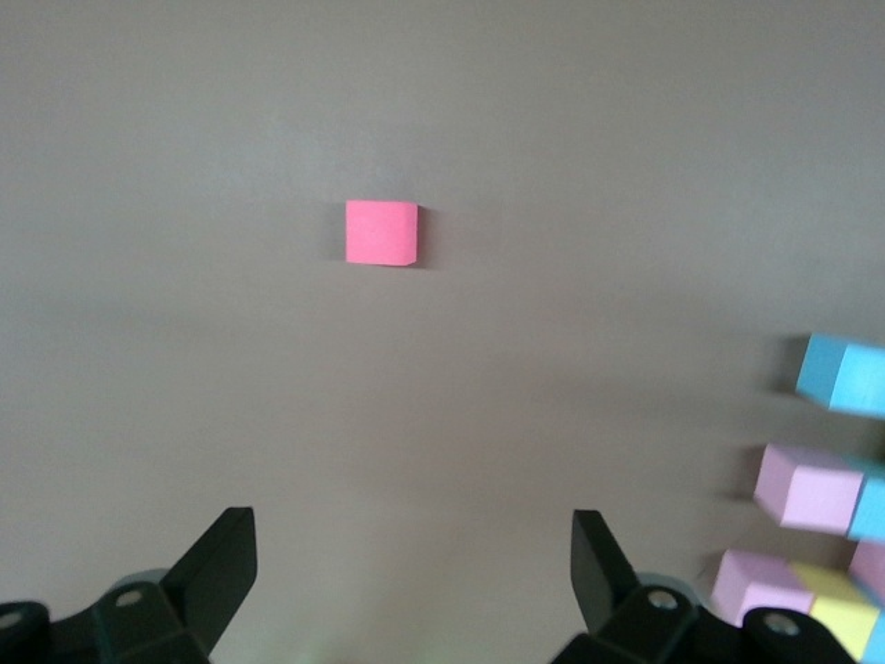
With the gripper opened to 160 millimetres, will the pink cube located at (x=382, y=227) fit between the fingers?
yes
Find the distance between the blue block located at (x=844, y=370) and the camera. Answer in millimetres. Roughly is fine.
490 millimetres
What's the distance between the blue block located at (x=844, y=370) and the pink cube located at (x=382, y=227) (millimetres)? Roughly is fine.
450 millimetres
